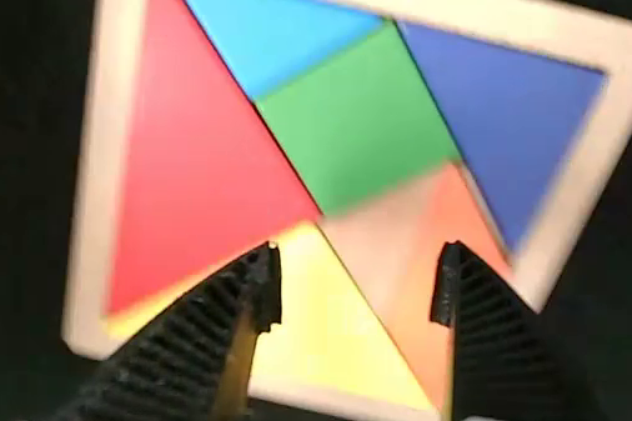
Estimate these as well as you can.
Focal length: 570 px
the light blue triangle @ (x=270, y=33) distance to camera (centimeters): 13.3
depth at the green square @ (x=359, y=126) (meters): 0.140
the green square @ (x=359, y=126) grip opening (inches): 1.5
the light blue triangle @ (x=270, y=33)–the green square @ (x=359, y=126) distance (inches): 1.2
